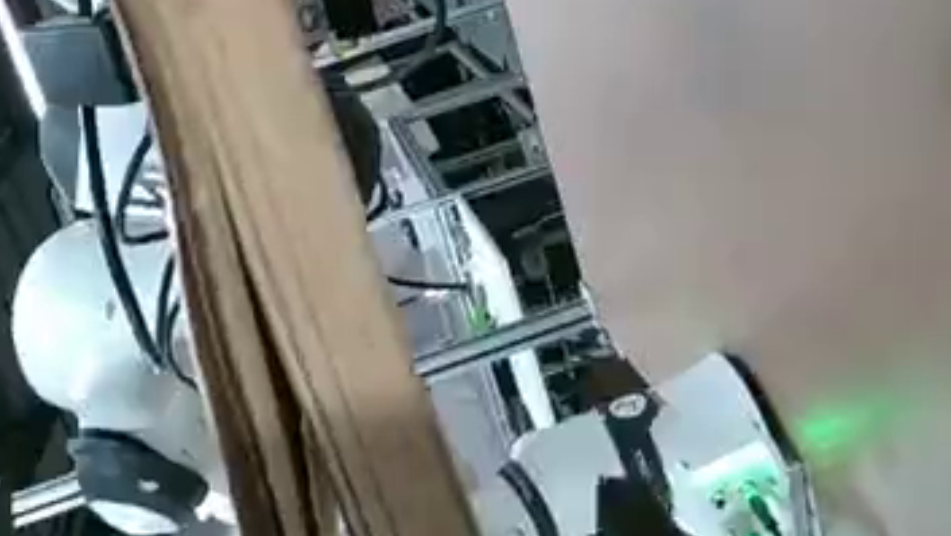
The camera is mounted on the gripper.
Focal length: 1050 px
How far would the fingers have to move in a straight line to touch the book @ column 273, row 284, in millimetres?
About 44 millimetres straight-line.
